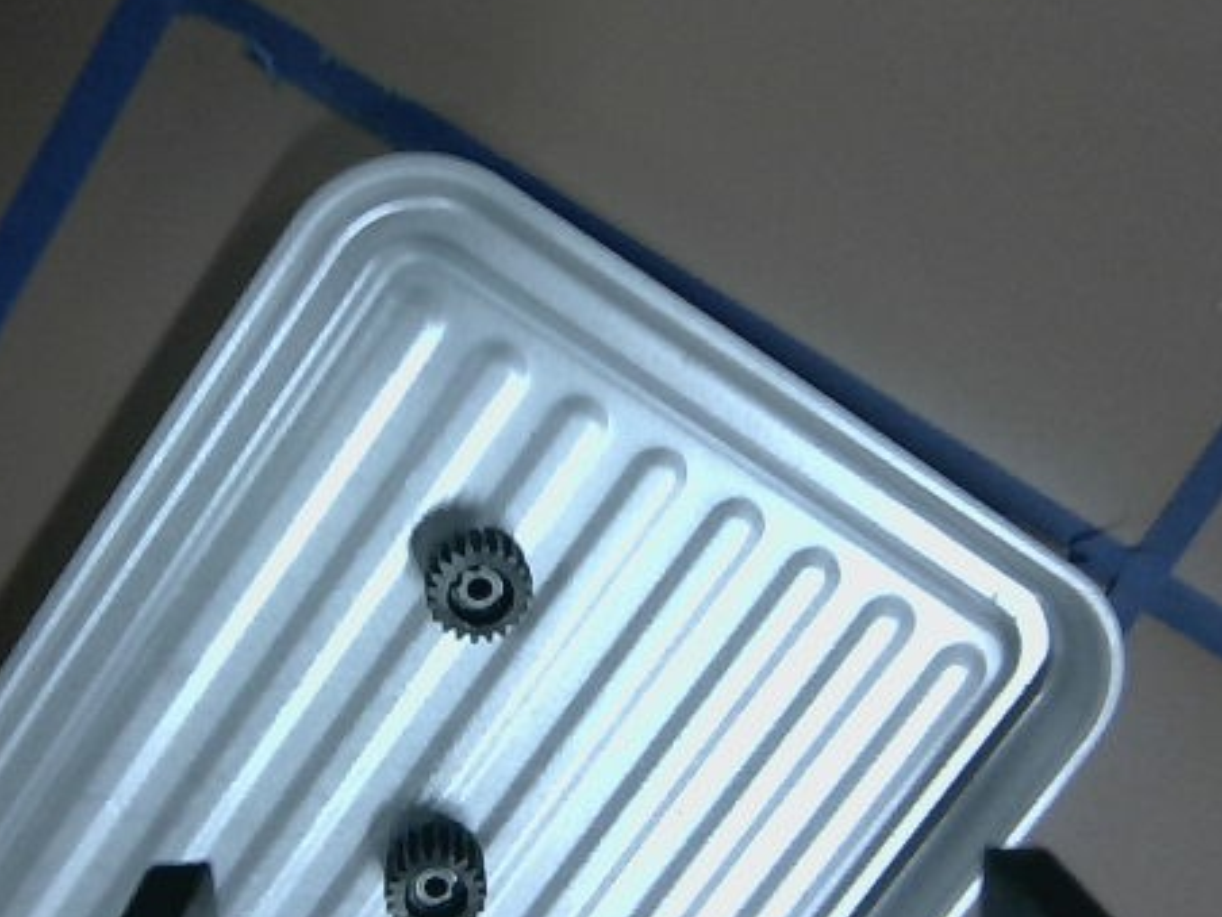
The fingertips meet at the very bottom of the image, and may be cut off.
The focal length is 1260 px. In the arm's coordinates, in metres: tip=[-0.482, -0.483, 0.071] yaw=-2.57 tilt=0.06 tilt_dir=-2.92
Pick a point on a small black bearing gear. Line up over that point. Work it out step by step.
Small black bearing gear: at (477, 574)
Going straight down, the gripper lands at: (528, 648)
Gap right in the picture ≈ -0.010 m
Gap up in the picture ≈ 0.018 m
Picture right, in the arm's axes = (cos(yaw), sin(yaw)) = (cos(-2.57), sin(-2.57)) = (-0.841, -0.541)
Picture up, in the arm's axes = (-sin(yaw), cos(yaw)) = (0.541, -0.841)
Move = gap right · picture right + gap up · picture up = -0.010 · (-0.841, -0.541) + 0.018 · (0.541, -0.841) = (0.018, -0.010) m
Goal = tip + move = (-0.482, -0.483) + (0.018, -0.010) = (-0.464, -0.493) m
Distance to move = √(0.018² + (-0.010)²) = 0.021 m
Lined up before moving (within 0.02 m)? 0.021 ≥ 0.02, so no
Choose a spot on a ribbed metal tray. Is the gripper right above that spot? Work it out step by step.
Ribbed metal tray: at (796, 677)
Going straight down, the gripper lands at: (528, 648)
Gap right in the picture ≈ 0.057 m
Gap up in the picture ≈ -0.009 m
Picture right, in the arm's axes = (cos(yaw), sin(yaw)) = (cos(-2.57), sin(-2.57)) = (-0.841, -0.541)
Picture up, in the arm's axes = (-sin(yaw), cos(yaw)) = (0.541, -0.841)
Move = gap right · picture right + gap up · picture up = 0.057 · (-0.841, -0.541) + (-0.009) · (0.541, -0.841) = (-0.053, -0.023) m
Goal = tip + move = (-0.482, -0.483) + (-0.053, -0.023) = (-0.535, -0.506) m
Distance to move = √((-0.053)² + (-0.023)²) = 0.058 m
Lined up (within 0.02 m)? 0.058 ≥ 0.02, so no
